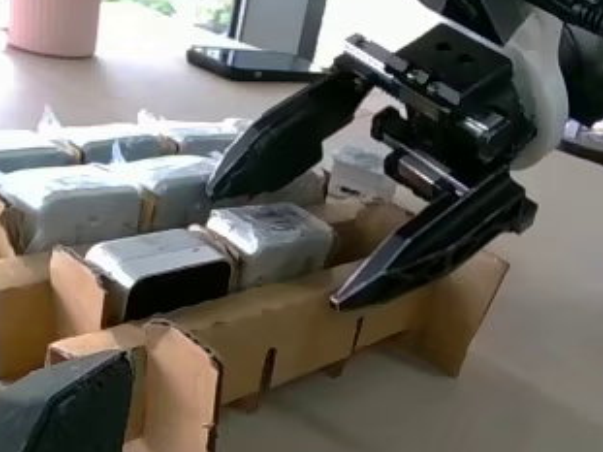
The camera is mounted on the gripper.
### the depth at the point at (123, 179)? In meters, please. Just the number.
0.283

### What's the extra depth of the point at (367, 202) beyond the point at (256, 400)? In meters, please. Just the number.
0.068

### The point at (396, 350) further away than the point at (70, 200)? Write 1 for yes and 0 for no.
1

### Estimate the camera's range to the point at (241, 101). In meters, please. Just the number.
0.637

### Estimate how far from the lens the point at (549, 419) is. In meters, please. Just the number.
0.286

